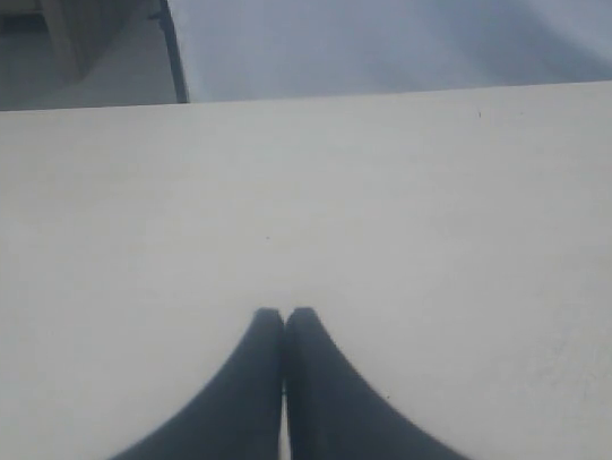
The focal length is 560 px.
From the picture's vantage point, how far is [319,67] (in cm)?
91.5

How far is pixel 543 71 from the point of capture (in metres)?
0.90

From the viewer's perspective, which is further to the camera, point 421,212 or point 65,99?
point 65,99

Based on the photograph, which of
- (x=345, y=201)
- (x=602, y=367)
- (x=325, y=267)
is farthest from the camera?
(x=345, y=201)

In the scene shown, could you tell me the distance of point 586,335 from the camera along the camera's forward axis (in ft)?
1.14

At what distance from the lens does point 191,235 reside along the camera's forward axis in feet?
1.46

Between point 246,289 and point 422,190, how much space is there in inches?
7.35

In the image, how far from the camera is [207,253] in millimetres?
427

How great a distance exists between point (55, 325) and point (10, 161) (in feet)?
0.85

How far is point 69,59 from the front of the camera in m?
2.33

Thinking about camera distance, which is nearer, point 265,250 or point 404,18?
point 265,250

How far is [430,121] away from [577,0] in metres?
0.44

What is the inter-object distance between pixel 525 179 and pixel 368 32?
482 millimetres

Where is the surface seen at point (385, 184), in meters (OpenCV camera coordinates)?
(0.070, -0.041, 0.497)

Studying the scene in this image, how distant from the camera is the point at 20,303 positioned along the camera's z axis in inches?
15.42

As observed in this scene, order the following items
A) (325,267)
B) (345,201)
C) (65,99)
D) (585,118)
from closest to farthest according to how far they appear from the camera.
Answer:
(325,267) → (345,201) → (585,118) → (65,99)

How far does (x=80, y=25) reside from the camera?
7.908 ft

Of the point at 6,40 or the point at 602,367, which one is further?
the point at 6,40

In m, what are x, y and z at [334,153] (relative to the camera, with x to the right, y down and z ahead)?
(0.028, -0.075, 0.544)

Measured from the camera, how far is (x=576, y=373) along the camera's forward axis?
0.33 metres

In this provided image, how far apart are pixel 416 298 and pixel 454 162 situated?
0.625 ft

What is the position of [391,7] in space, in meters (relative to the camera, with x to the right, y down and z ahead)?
(0.133, -0.344, 0.859)

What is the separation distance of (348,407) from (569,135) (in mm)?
545
